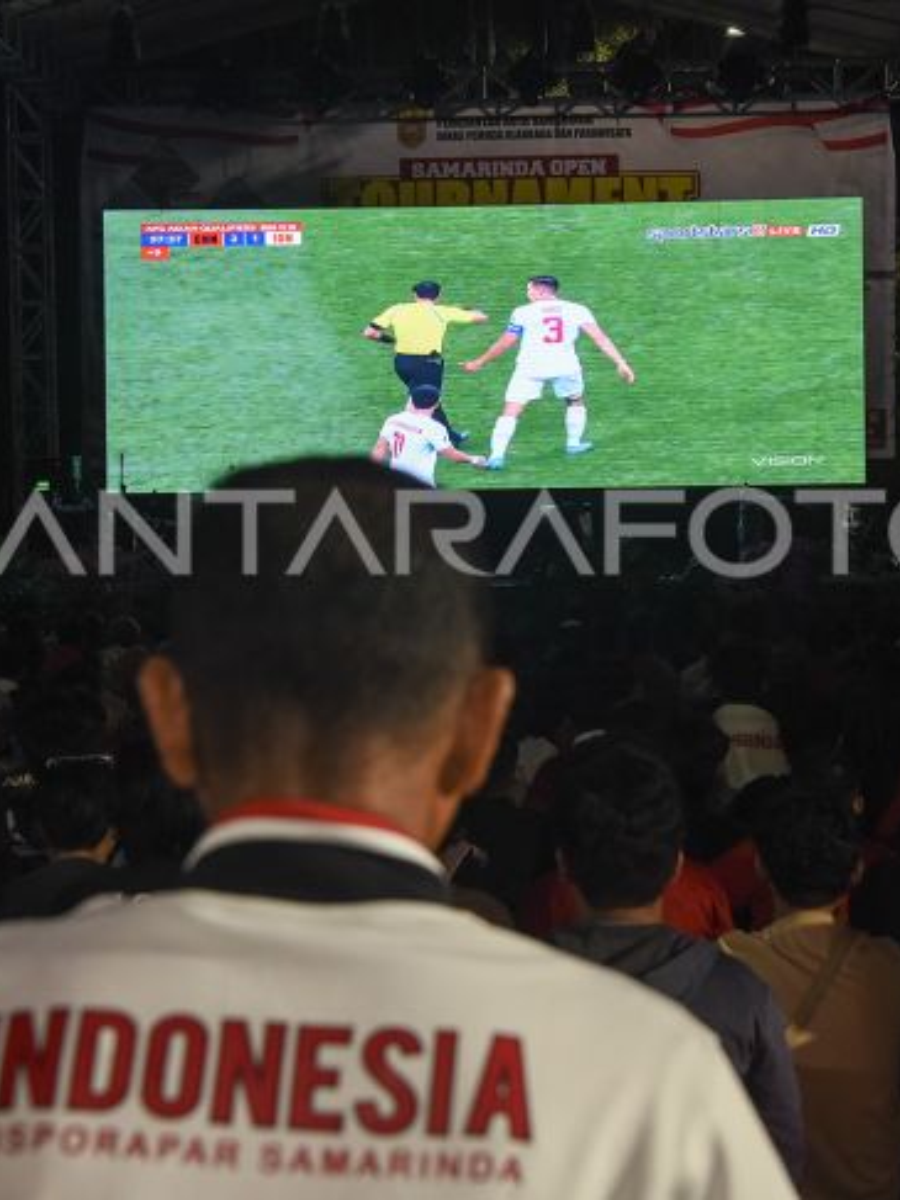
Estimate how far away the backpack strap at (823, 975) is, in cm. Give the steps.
Edges: (853, 930), (794, 1029)
Real size ≈ 18.6 cm
Size in the image = √((853 - 794)² + (1029 - 930)²) = 115 px
Focal length ≈ 2180 px
Depth = focal length × real size / size in the image = 2180 × 18.6 / 115 = 352.6 cm
